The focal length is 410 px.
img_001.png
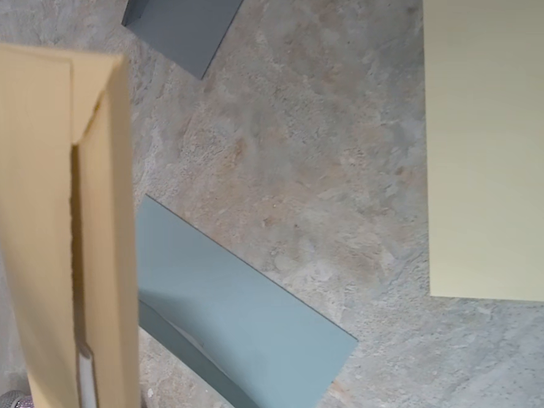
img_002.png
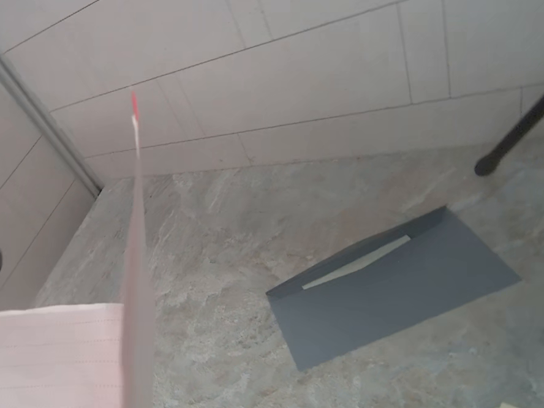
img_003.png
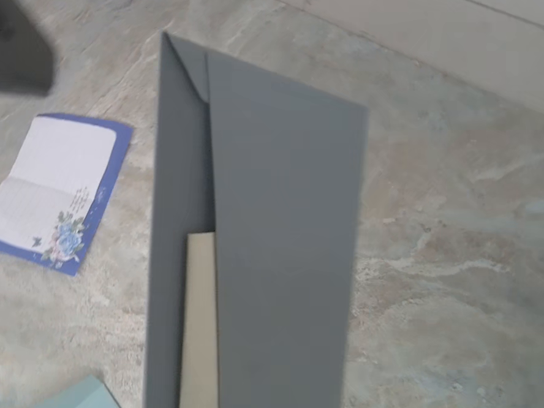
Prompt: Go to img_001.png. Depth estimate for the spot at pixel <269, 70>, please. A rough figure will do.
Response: About 35 cm.

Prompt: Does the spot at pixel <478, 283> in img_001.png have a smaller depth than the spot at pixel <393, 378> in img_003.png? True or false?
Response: True.

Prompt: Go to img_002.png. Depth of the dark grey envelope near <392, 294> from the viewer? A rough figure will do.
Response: About 51 cm.

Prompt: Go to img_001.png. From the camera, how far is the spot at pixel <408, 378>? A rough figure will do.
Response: About 31 cm.

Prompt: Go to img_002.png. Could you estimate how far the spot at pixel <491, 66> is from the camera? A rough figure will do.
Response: About 55 cm.

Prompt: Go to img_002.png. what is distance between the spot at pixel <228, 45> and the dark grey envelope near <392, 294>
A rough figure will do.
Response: About 36 cm.

